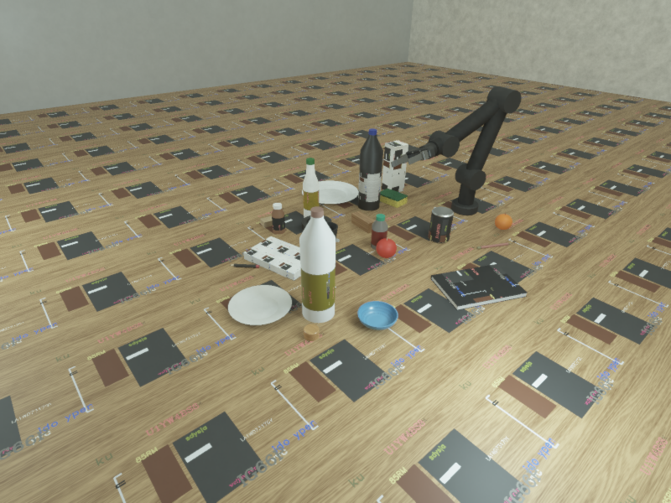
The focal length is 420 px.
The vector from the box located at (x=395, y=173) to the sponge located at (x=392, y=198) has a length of 0.14 meters.
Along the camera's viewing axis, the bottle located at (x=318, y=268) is 1.02 meters out.
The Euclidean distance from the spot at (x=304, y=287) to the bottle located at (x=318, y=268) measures 0.08 meters.
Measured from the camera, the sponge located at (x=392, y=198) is 1.70 meters away.
